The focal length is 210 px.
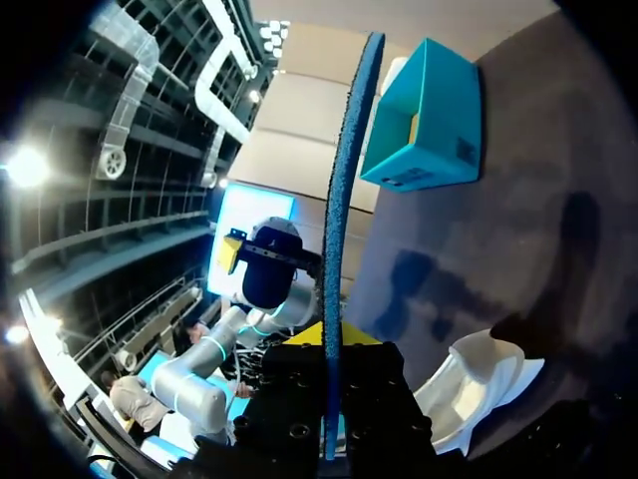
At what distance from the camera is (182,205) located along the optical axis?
14.433ft

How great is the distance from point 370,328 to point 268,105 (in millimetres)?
2320

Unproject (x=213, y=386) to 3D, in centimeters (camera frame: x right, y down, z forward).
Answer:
(-26.9, 31.9, 33.7)

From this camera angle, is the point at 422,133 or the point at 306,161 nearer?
the point at 422,133

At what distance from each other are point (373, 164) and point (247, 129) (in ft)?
18.68

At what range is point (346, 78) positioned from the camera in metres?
1.77

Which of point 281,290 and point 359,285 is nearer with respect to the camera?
point 281,290

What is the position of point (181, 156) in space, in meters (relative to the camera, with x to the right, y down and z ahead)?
(-3.630, -2.138, 3.737)

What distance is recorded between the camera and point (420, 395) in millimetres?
182

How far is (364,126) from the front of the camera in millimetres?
64

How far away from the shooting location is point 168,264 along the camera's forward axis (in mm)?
4076

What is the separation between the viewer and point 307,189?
1.86m

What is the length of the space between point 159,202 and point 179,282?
7.480 feet

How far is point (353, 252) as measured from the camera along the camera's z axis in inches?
82.21

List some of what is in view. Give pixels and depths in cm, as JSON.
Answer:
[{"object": "insole", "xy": [339, 220], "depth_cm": 7.4}]

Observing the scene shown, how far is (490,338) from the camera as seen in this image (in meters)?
0.14

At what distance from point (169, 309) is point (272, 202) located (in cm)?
482.3

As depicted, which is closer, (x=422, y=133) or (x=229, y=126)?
(x=422, y=133)
